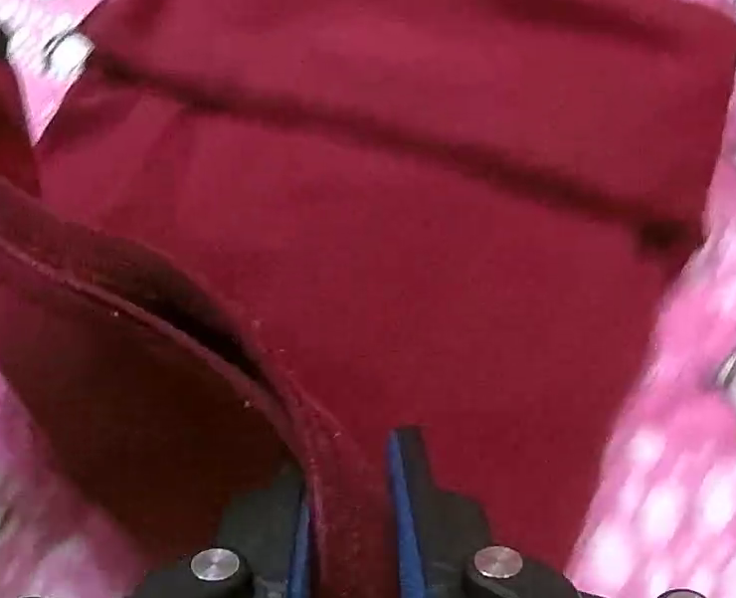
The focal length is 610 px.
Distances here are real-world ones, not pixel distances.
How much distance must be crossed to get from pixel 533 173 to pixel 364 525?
0.606ft

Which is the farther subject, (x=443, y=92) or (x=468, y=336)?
(x=443, y=92)

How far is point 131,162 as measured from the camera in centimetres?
29.3

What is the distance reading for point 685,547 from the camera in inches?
6.81

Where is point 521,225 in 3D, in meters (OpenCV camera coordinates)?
(0.061, -0.029, 0.236)

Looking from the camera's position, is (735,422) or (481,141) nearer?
(735,422)

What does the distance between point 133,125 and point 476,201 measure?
192 mm

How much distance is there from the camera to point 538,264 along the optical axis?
0.226 metres

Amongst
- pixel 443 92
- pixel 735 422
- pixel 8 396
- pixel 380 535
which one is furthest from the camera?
pixel 443 92

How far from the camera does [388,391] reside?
20.6cm

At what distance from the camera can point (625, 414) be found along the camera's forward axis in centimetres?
19.8

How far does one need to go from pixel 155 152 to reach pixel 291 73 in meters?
0.081

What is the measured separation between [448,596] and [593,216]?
7.60 inches

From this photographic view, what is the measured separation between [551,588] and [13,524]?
206 millimetres

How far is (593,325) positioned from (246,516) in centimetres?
15.9

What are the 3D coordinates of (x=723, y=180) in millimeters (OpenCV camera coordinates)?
(177, -58, 264)

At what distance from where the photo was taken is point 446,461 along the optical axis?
18.9 cm

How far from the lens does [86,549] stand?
185 millimetres

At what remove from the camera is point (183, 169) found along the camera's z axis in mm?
284

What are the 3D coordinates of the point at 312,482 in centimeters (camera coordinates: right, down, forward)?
(-0.9, 2.9, 9.5)

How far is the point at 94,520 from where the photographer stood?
19.1 cm

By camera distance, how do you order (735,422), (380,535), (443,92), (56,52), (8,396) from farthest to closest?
(56,52)
(443,92)
(8,396)
(735,422)
(380,535)
